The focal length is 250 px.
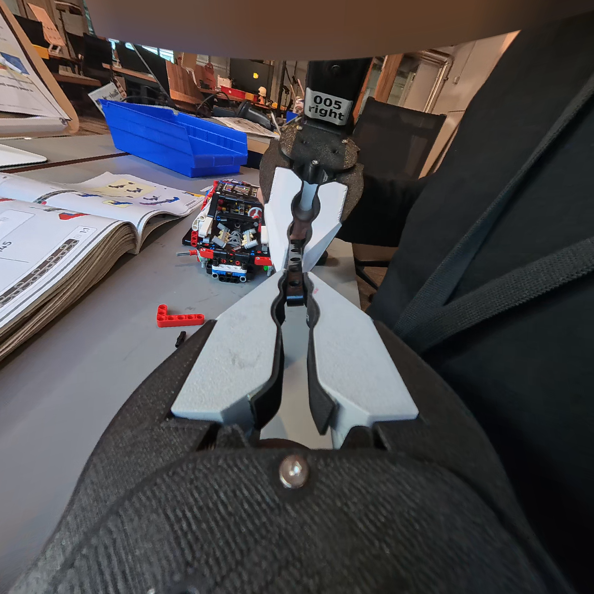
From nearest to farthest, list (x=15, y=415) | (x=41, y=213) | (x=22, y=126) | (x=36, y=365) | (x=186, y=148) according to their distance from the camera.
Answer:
1. (x=15, y=415)
2. (x=36, y=365)
3. (x=41, y=213)
4. (x=22, y=126)
5. (x=186, y=148)

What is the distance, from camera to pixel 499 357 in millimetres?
136

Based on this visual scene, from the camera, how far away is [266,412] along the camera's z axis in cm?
7.3

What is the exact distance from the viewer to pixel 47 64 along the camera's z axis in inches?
61.54

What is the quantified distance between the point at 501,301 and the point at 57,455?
0.26 meters

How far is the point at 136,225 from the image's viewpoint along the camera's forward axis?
30.0 centimetres

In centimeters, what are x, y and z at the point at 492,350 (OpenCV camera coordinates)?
(11.0, 3.0, 14.0)

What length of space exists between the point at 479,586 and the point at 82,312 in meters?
0.28

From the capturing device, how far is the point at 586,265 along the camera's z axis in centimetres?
10.6

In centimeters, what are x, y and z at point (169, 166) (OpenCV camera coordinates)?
(-31.1, -31.8, 60.6)

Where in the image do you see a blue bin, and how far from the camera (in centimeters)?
(180, 141), 55.1 centimeters

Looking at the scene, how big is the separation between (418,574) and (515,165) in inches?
8.17

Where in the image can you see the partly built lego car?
(233, 234)

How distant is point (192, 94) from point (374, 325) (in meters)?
1.34

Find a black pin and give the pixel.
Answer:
(180, 338)

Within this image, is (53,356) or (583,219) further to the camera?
(53,356)

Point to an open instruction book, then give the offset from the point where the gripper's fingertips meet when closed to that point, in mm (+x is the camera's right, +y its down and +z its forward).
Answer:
(64,231), offset (-219, -47, 82)

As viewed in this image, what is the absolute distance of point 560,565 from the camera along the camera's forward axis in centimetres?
11.3

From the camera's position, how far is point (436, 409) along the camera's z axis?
0.214 ft

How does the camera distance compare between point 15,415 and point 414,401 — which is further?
point 15,415

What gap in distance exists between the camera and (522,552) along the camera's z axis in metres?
0.04

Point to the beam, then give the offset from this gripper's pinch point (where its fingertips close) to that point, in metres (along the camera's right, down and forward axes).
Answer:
[294, 290], offset (-0.001, 0.012, -0.023)
